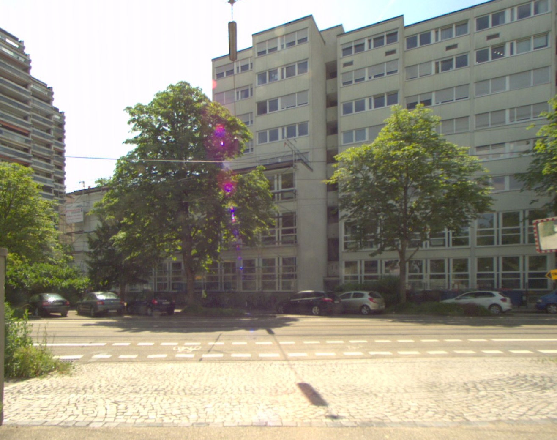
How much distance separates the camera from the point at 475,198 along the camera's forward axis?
22.2 m

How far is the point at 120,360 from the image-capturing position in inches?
359

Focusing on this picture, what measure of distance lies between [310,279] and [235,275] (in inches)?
257

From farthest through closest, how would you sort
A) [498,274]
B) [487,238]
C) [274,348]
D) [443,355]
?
[487,238]
[498,274]
[274,348]
[443,355]

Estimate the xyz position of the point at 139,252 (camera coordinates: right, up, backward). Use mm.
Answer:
(-9882, -2260, -26577)

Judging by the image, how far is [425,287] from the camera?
117 feet

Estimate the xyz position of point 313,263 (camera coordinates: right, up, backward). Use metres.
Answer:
(2.99, -3.82, -34.00)

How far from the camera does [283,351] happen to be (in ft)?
33.4

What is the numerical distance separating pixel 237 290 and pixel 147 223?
11876mm

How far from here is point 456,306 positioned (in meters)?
22.8

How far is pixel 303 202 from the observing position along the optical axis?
106ft

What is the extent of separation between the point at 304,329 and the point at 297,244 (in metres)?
16.4

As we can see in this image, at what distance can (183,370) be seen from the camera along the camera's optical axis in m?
8.08

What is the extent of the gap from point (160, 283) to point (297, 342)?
28.1 meters

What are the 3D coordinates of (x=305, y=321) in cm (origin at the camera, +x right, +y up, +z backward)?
(131, -498, -1852)

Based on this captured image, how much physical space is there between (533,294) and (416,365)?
29695 millimetres

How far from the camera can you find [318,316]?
880 inches

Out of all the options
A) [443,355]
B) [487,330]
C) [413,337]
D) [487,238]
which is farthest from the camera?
[487,238]

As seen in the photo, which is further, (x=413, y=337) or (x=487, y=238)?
(x=487, y=238)

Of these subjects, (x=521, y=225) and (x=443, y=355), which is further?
(x=521, y=225)

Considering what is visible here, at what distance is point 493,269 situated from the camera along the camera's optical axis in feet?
124

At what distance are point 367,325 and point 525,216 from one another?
24.0 m
